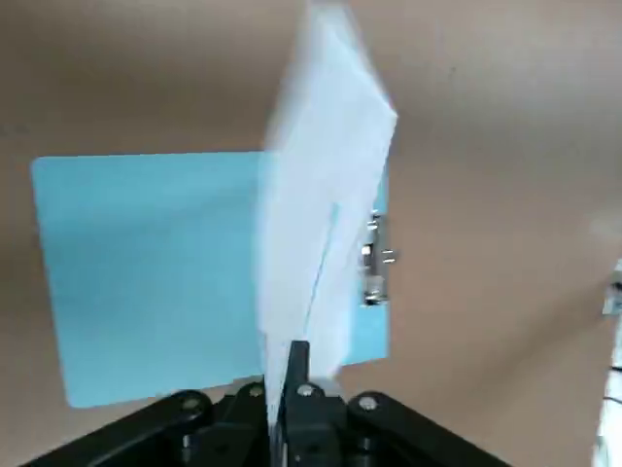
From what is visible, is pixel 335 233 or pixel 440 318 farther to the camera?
pixel 440 318

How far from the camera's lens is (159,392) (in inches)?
13.75

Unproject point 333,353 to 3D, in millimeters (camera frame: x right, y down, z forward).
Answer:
(22, 118, 387)

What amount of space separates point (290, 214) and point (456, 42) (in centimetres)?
31.4

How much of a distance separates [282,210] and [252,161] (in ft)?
0.568

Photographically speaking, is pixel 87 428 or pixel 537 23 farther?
pixel 537 23

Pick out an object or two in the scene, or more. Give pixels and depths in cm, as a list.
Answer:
- small silver clip [373,262]: 38.6 cm

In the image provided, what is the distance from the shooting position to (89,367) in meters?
0.330

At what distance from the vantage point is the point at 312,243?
0.190 metres

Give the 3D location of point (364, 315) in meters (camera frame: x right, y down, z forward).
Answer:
(0.054, 0.080, 0.392)

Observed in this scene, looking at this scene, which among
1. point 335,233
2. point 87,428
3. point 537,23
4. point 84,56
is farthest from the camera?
point 537,23

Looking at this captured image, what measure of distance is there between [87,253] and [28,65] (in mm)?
151

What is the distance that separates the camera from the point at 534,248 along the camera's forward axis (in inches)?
17.32

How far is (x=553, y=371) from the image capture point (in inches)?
18.72

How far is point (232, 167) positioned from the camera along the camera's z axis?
33.7 centimetres

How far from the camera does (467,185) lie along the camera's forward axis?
0.404 meters

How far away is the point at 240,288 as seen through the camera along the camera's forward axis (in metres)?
0.354

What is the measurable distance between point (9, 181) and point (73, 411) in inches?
8.02
